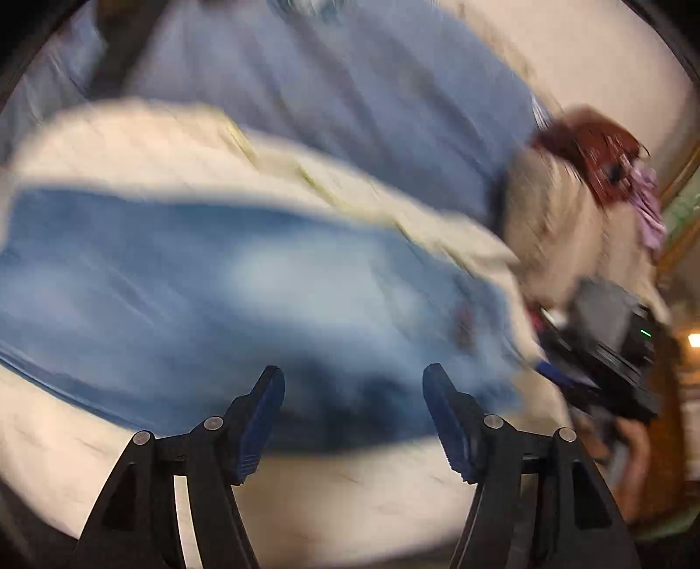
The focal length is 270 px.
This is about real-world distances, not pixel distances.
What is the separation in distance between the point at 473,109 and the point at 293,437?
1.788 ft

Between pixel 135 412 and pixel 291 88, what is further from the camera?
pixel 291 88

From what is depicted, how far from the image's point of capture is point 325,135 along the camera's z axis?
34.4 cm

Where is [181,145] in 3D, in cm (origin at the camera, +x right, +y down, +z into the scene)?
(-24.1, -20.6, 28.6)

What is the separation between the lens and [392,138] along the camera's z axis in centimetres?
36.9

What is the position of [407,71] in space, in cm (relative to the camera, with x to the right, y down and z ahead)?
(8.8, -34.7, 31.5)

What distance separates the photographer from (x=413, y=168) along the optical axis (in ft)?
1.312

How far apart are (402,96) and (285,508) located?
0.522 m

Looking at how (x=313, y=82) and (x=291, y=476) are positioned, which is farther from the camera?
(x=313, y=82)

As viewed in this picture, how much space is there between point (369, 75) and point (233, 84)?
0.658ft

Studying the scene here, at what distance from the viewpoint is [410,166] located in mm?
397

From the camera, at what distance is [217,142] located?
11.93 inches

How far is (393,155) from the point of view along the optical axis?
38.3 cm

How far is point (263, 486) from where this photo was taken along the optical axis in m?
0.158

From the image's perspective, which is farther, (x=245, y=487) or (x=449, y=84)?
(x=449, y=84)

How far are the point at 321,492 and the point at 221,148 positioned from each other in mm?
419

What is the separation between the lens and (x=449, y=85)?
1.109 ft
